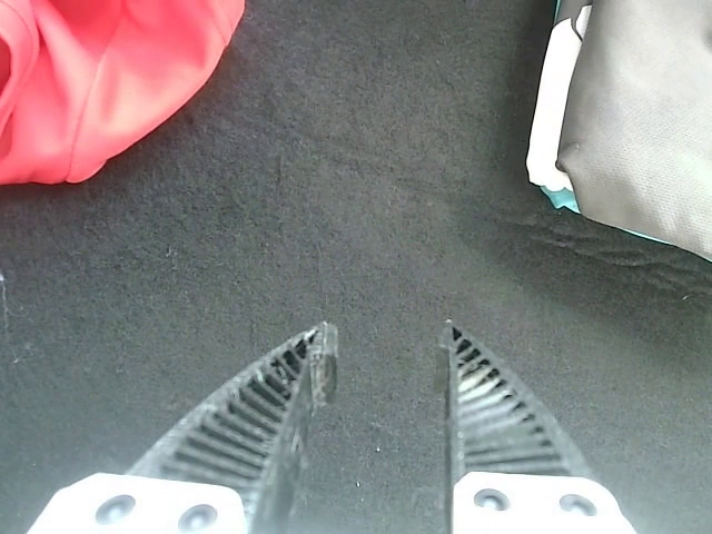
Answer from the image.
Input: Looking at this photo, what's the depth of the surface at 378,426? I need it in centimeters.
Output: 23.0 cm
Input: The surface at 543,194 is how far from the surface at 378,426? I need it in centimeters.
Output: 14.3 cm
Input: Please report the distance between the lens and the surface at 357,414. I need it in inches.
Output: 9.0 in
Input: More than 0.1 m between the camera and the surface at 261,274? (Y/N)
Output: Y
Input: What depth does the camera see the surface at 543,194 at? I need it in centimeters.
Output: 26.1 cm
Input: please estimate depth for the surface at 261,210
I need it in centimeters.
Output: 24.1 cm
